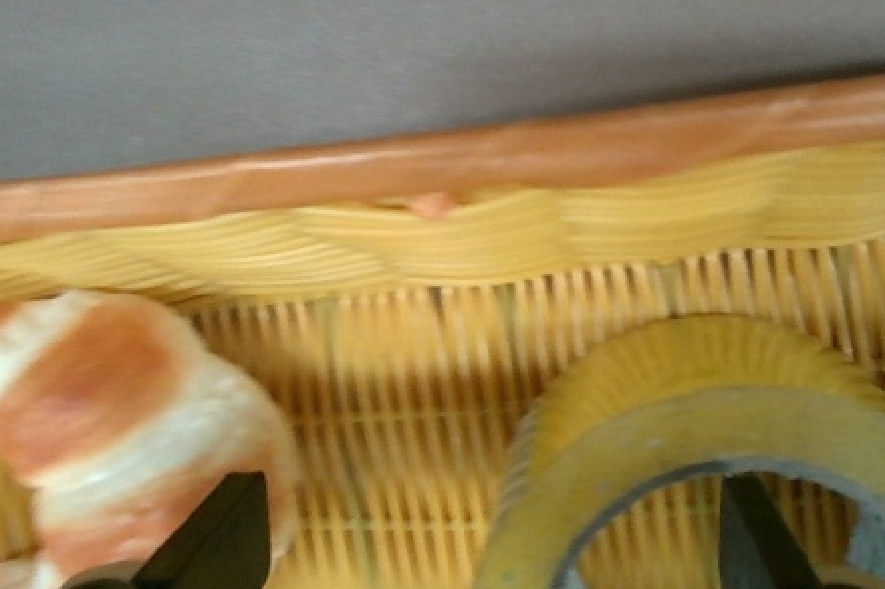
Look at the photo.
If the tape seen at (683, 399) is struck on the side facing toward the croissant seen at (96, 391), which way does it get knocked from the camera's view, right or left? -> right
If the croissant seen at (96, 391) were shoved straight away from the tape seen at (683, 399), which way would it slide in the camera's view, right or left? -> left
